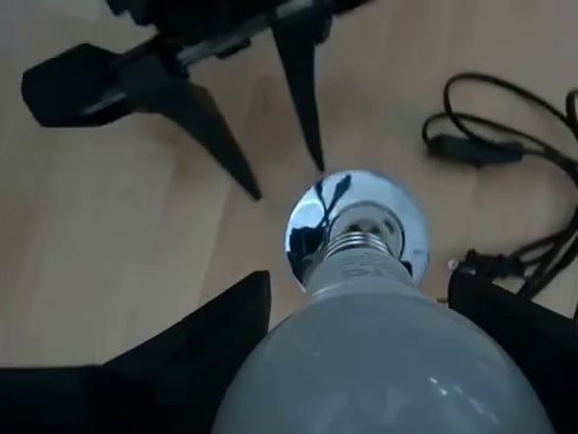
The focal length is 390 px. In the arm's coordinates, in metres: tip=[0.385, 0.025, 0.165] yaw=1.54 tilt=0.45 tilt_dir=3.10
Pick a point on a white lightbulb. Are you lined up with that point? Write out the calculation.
White lightbulb: pixel (376, 351)
Spot straight below the gripper: (360, 285)
Gap right in the image ≈ -0.003 m
Gap up in the image ≈ -0.007 m
Image right, in the arm's axes = (cos(yaw), sin(yaw)) = (cos(1.54), sin(1.54)) = (0.031, 1.000)
Image up, in the arm's axes = (-sin(yaw), cos(yaw)) = (-1.000, 0.031)
Move = gap right * image right + gap up * image up = -0.003 * (0.031, 1.000) + (-0.007) * (-1.000, 0.031) = (0.007, -0.003) m
Goal = tip + move = (0.385, 0.025) + (0.007, -0.003) = (0.392, 0.022) m
Length of the move = sqrt(0.007^2 + (-0.003)^2) = 0.008 m
Lined up (within 0.02 m)? 0.008 < 0.02, so yes
